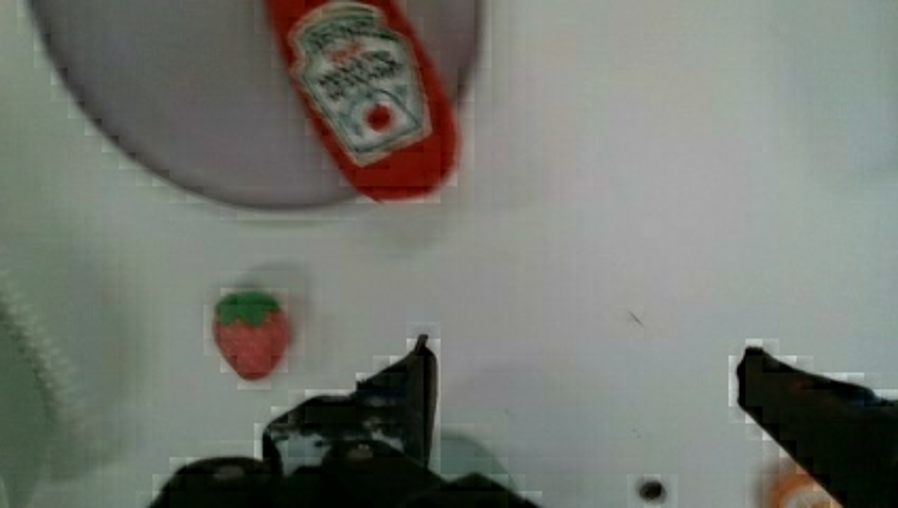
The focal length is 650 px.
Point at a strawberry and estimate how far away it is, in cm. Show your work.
Location: (250, 333)
Edge pixels: (252, 291), (252, 379)
Apparent size = 379 - 291 = 88 px
Actual size ≈ 5.2 cm
Distance from the camera = focal length * actual size / apparent size = 650 * 5.2 / 88 = 38.4 cm
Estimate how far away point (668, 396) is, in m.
0.372
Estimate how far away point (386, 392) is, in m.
0.128
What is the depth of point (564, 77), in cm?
40.3
